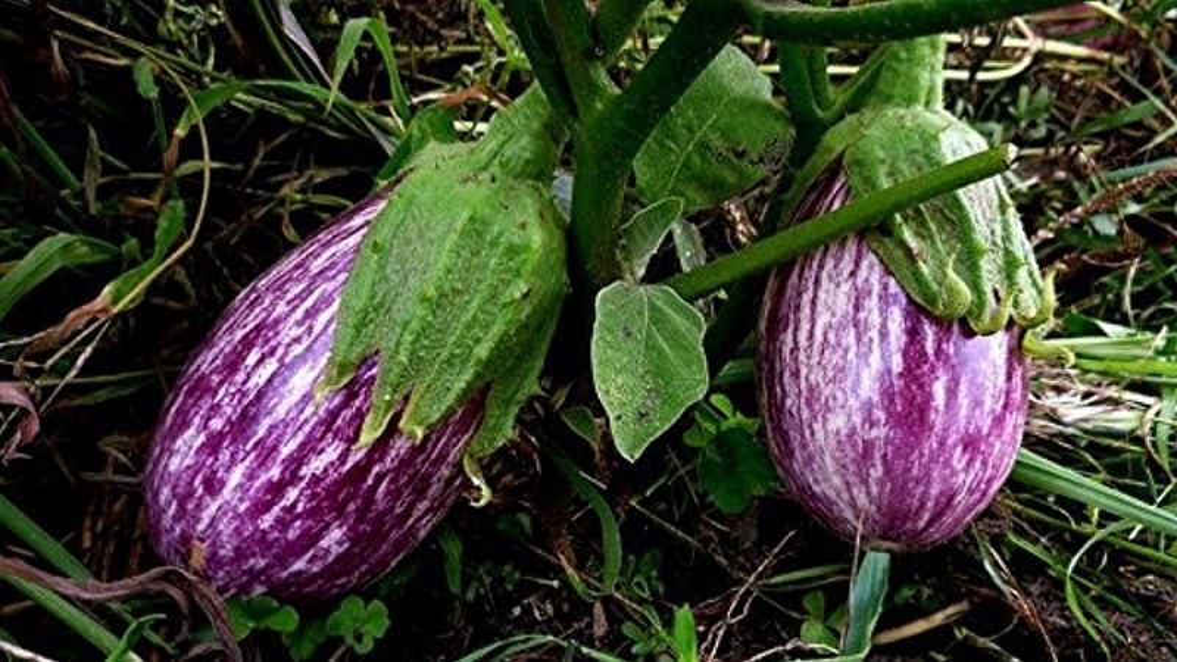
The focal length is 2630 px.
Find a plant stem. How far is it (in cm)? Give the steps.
Pixel: (839, 222)
Endpoints: (677, 290), (1012, 152)
Span in pixels = √((1012 − 677)² + (290 − 152)²) = 362 px
True span ≈ 10.7 cm
Depth = focal length × true span ÷ span in pixels = 2630 × 10.7 ÷ 362 = 77.7 cm
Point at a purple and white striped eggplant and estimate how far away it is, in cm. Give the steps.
Pixel: (292, 447)
Endpoints: (286, 598), (303, 244)
Span in pixels = √((303 − 286)² + (598 − 244)²) = 354 px
True span ≈ 10.5 cm
Depth = focal length × true span ÷ span in pixels = 2630 × 10.5 ÷ 354 = 78.0 cm
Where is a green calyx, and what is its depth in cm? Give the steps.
Pixel: (458, 287)
Endpoints: (408, 434), (528, 93)
Span in pixels = √((528 − 408)² + (434 − 93)²) = 361 px
True span ≈ 10.6 cm
Depth = focal length × true span ÷ span in pixels = 2630 × 10.6 ÷ 361 = 77.2 cm
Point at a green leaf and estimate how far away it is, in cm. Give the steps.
Pixel: (646, 361)
Endpoints: (634, 459), (648, 286)
Span in pixels = √((648 − 634)² + (459 − 286)²) = 174 px
True span ≈ 5.1 cm
Depth = focal length × true span ÷ span in pixels = 2630 × 5.1 ÷ 174 = 77.1 cm
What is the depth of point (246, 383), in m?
0.78
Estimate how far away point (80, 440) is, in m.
0.88
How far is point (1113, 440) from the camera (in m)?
0.95
